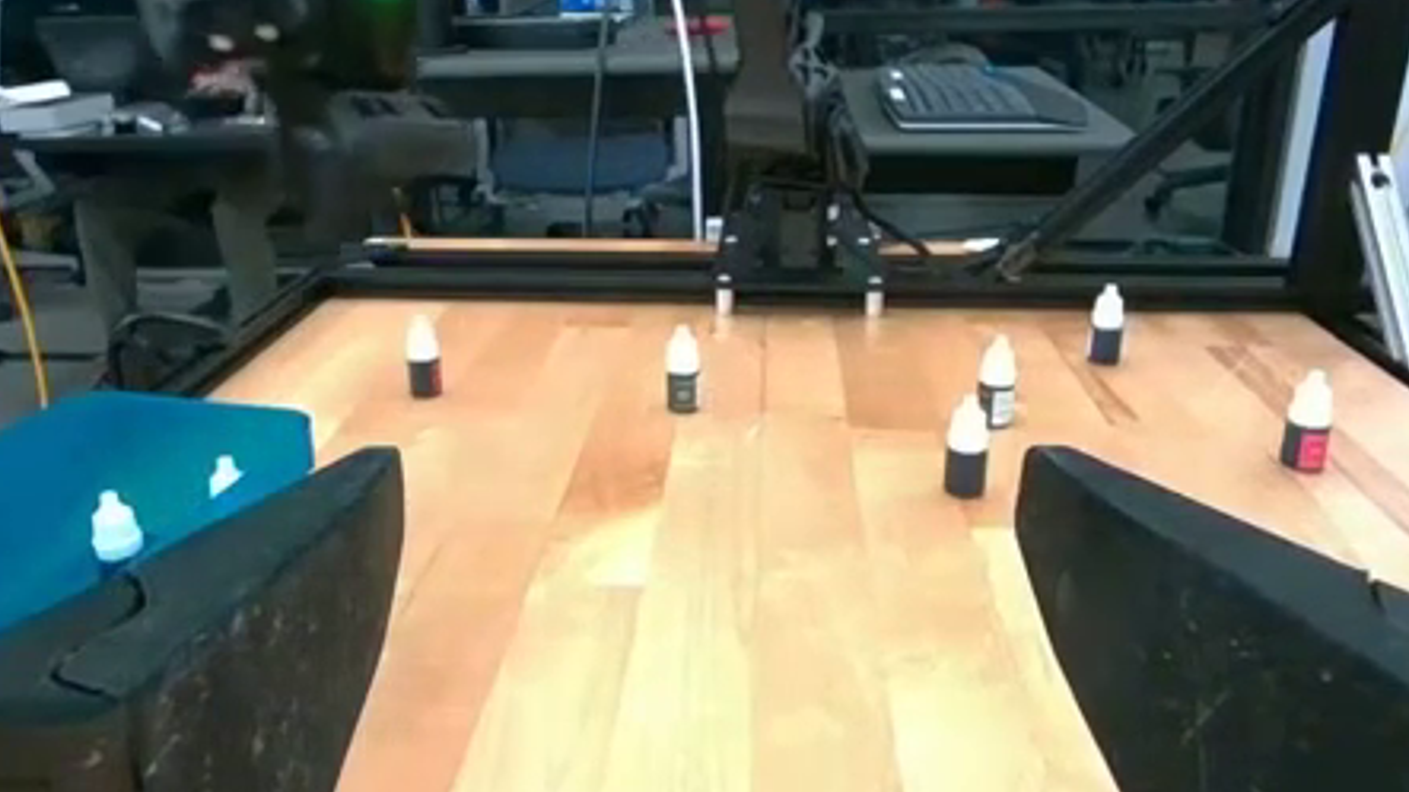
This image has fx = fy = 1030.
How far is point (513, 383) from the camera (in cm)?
62.8
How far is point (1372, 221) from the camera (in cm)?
64.5
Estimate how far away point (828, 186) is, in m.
0.733
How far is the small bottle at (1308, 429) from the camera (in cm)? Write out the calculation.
Actual size ≈ 4.9 cm
Endpoints: (1301, 468), (1320, 372)
Size in pixels = √((1320 - 1301)² + (468 - 372)²) = 98 px
Depth = focal length · actual size / size in pixels = 1030 · 4.9 / 98 = 51.5 cm
